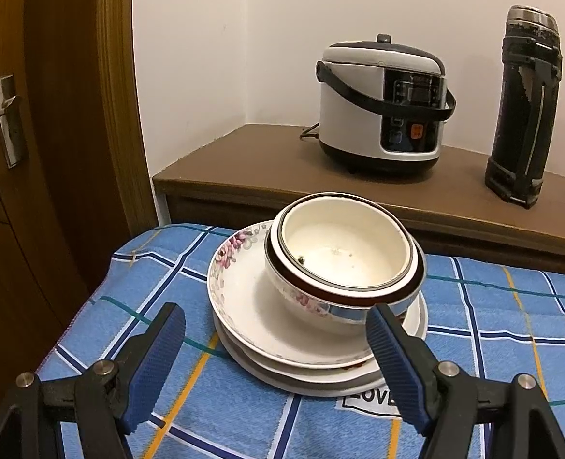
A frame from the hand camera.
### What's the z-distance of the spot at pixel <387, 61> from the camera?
329 millimeters

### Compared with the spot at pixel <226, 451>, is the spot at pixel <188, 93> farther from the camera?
yes

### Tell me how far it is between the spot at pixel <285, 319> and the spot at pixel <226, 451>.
118 millimeters

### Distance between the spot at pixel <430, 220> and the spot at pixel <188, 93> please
450 millimeters

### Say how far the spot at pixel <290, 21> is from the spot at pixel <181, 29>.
316 millimeters

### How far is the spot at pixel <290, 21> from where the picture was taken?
596 millimeters

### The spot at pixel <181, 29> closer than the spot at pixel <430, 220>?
no

